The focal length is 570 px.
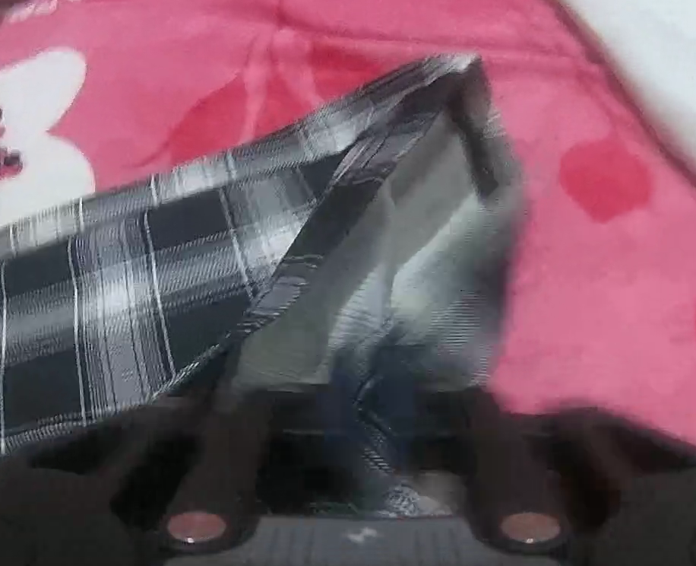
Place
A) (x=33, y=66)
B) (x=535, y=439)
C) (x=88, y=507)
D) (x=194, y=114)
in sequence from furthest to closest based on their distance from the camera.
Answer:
(x=33, y=66) → (x=194, y=114) → (x=535, y=439) → (x=88, y=507)

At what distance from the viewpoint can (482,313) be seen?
16.4 cm

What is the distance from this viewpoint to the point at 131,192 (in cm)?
21.6

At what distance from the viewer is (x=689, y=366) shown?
0.486 ft

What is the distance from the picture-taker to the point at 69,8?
14.52 inches

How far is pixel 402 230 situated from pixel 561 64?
14.7cm

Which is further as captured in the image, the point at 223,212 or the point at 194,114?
the point at 194,114

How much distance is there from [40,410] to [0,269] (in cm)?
7.5

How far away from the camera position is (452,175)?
0.196 m

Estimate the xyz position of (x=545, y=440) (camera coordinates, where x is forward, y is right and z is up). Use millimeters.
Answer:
(82, 30, -25)

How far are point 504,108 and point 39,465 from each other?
8.78 inches

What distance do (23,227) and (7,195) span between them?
0.116 ft

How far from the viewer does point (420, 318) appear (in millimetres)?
158

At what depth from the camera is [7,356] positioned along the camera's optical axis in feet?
0.551

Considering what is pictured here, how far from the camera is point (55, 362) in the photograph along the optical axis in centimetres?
16.5

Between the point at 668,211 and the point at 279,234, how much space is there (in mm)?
143

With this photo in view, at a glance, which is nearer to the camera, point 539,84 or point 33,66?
point 539,84

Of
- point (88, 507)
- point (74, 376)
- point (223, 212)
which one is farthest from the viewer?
point (223, 212)

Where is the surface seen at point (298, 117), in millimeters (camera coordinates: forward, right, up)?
(241, -22, 72)

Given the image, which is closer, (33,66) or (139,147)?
(139,147)

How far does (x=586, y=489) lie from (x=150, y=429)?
6.4 cm

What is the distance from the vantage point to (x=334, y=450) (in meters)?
0.095

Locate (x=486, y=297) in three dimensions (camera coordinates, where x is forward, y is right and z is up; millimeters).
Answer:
(168, 42, -4)
